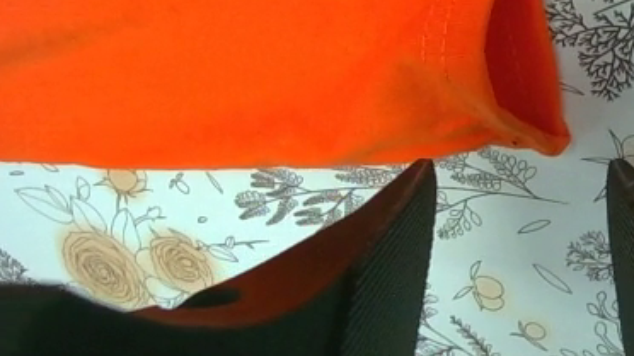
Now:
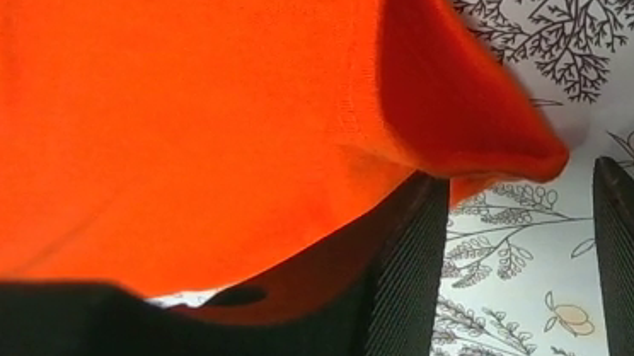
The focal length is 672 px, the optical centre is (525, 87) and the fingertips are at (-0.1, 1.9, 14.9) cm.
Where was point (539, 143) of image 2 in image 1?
[553, 122]
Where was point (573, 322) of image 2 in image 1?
[486, 296]
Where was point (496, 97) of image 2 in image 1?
[541, 72]
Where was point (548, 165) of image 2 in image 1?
[548, 142]
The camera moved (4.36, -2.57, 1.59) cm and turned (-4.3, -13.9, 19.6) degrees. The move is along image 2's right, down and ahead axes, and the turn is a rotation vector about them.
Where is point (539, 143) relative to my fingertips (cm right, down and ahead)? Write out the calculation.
Same point in image 1: (553, 122)
Lens distortion: small
Without the rotation = (553, 122) rotated by (4.3, 13.9, -19.6) degrees = (720, 32)
Parallax in x = 720 - 539 = 181 px
Pixels from centre = 720 - 525 = 195 px
Depth = (focal length * move right - pixels from centre * move ahead) / parallax = (672 * 4.36 - 195 * 1.59) / 181 = (2929.92 - 310.05) / 181 = 2619.87 / 181 = 14.5 cm
Right of the camera = (x - centre x) * depth / focal length = (539 - 525) * 14.5 / 672 = 0.3 cm
Down from the camera = (y - centre y) * depth / focal length = (143 - 87) * 14.5 / 672 = 1.2 cm
From the fingertips = (right, down, depth) - fingertips = (0.3, 1.2, 14.5) - (-0.1, 1.9, 14.9) = (0.4, -0.7, -0.4) cm
Would closing now pinch that exact spot? yes
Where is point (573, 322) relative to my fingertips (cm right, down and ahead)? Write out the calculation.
Same point in image 1: (486, 296)
Lens distortion: small
Without the rotation = (486, 296) rotated by (4.3, 13.9, -19.6) degrees = (712, 221)
Parallax in x = 712 - 573 = 139 px
Pixels from centre = 712 - 525 = 187 px
Depth = (focal length * move right - pixels from centre * move ahead) / parallax = (672 * 4.36 - 187 * 1.59) / 139 = (2929.92 - 297.33) / 139 = 2632.59 / 139 = 18.9 cm
Right of the camera = (x - centre x) * depth / focal length = (573 - 525) * 18.9 / 672 = 1.3 cm
Down from the camera = (y - centre y) * depth / focal length = (322 - 87) * 18.9 / 672 = 6.6 cm
From the fingertips = (right, down, depth) - fingertips = (1.3, 6.6, 18.9) - (-0.1, 1.9, 14.9) = (1.4, 4.7, 4.0) cm
Would closing now pinch that exact spot? no
